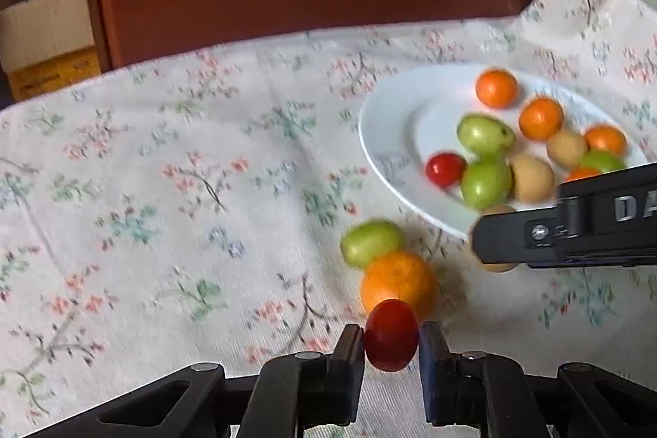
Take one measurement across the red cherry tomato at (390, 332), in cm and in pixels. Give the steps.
Real size ≈ 2.3 cm
Edges: (390, 299), (390, 371)
Size in the image = 371 − 299 = 72 px
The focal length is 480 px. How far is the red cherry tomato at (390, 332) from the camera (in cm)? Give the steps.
Depth = focal length × real size ÷ size in the image = 480 × 2.3 ÷ 72 = 15.3 cm
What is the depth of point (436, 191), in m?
0.263
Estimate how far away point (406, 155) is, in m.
0.286
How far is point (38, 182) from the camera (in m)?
0.248
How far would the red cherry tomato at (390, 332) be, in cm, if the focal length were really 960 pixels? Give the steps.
Depth = focal length × real size ÷ size in the image = 960 × 2.3 ÷ 72 = 30.7 cm
